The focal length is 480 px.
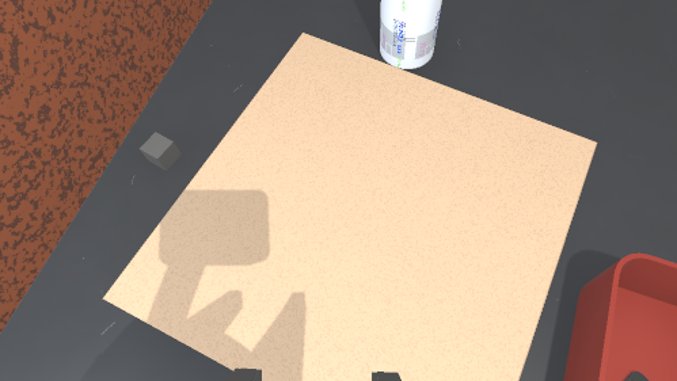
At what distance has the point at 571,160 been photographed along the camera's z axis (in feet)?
0.986

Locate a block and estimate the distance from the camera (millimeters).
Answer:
(160, 151), 409 millimeters

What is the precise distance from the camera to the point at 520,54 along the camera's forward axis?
1.520ft

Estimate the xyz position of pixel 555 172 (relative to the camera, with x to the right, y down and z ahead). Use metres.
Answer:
(0.140, -0.011, 0.297)

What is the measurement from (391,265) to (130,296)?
0.149 m

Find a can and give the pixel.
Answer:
(410,7)

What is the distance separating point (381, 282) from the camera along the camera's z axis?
271 millimetres

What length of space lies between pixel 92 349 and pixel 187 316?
0.136 m

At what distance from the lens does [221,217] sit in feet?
0.973

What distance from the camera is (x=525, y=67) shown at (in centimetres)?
45.6

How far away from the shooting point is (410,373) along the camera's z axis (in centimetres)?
24.7

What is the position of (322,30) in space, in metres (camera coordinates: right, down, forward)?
(-0.016, -0.164, 0.492)

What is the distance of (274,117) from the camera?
0.330 meters

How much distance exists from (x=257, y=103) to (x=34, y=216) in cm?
54.8

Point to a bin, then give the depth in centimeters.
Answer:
(673, 350), 32.5 centimeters

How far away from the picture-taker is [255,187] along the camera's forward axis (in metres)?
0.305

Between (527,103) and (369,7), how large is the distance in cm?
19.4

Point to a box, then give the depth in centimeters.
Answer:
(366, 243), 28.3 centimeters
